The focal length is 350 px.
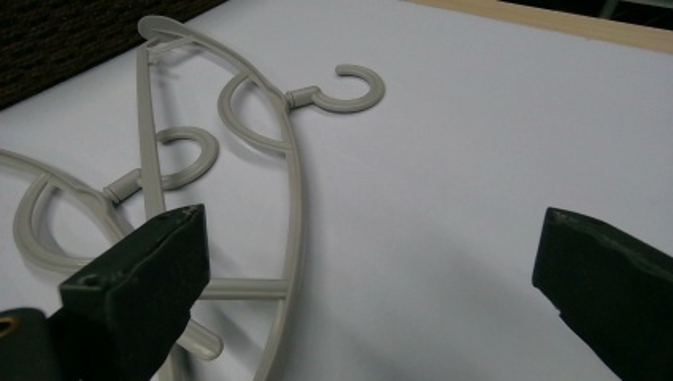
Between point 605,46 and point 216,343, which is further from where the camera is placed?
point 605,46

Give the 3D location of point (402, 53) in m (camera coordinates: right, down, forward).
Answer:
(0.059, -0.122, 0.303)

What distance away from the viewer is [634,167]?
19.7 centimetres

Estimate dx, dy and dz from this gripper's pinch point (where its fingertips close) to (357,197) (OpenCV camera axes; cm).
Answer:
(0.5, -0.4, 9.6)

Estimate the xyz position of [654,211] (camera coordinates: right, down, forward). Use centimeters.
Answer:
(16.7, 1.1, 17.8)

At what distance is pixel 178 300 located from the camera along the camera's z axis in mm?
75

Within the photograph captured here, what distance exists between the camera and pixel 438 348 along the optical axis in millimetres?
151

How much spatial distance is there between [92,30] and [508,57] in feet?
1.278

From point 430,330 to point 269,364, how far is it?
0.243 feet

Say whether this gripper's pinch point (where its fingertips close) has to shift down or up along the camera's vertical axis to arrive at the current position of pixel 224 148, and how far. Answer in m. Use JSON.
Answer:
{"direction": "up", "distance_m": 0.040}

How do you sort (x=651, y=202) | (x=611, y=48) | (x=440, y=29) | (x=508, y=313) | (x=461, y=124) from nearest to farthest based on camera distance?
(x=508, y=313) → (x=651, y=202) → (x=461, y=124) → (x=611, y=48) → (x=440, y=29)

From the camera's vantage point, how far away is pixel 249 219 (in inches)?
8.19

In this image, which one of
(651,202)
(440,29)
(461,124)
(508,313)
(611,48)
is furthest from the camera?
(440,29)

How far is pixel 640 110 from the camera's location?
225 millimetres

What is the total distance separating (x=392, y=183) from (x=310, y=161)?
5.8 cm

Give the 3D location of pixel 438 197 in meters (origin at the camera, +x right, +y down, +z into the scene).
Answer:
(0.061, 0.004, 0.202)

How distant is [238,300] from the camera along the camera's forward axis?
0.578 ft

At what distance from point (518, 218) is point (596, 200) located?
44mm

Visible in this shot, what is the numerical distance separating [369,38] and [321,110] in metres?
0.109

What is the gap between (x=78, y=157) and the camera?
264 millimetres

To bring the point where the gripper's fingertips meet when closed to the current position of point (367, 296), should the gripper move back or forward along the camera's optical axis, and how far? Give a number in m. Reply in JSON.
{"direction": "forward", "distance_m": 0.058}

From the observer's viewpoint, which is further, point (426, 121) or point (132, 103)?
point (132, 103)

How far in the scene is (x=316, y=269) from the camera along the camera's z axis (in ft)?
0.598

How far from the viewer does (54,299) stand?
7.44 inches

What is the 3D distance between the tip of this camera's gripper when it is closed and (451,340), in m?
0.083

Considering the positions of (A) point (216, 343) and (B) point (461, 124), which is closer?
(A) point (216, 343)

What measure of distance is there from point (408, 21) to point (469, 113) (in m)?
0.147
